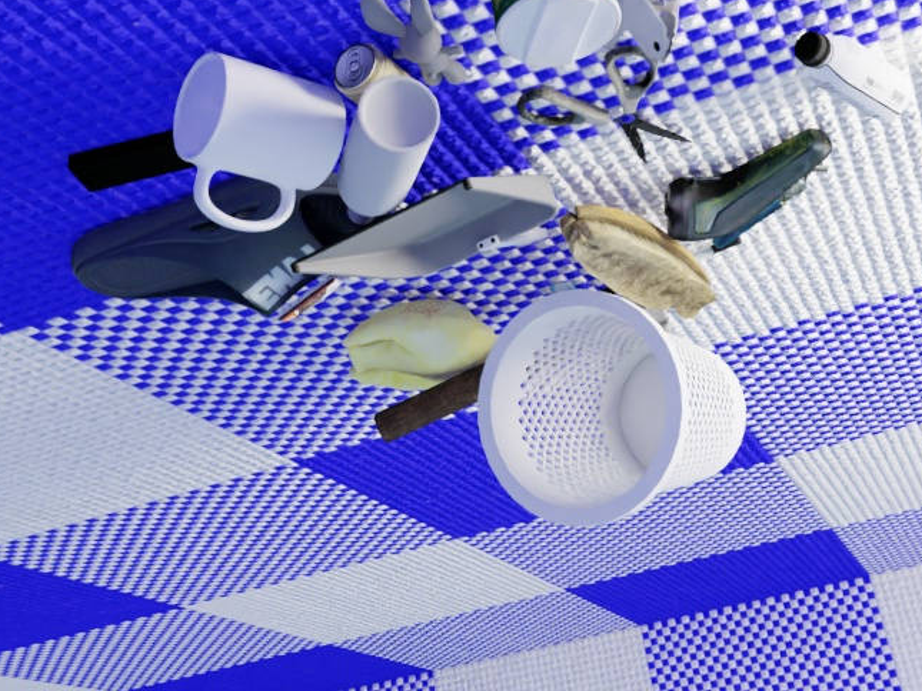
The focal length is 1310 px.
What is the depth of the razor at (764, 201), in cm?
115.0
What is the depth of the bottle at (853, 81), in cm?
95.3
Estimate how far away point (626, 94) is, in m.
0.975
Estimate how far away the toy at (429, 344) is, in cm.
127.0
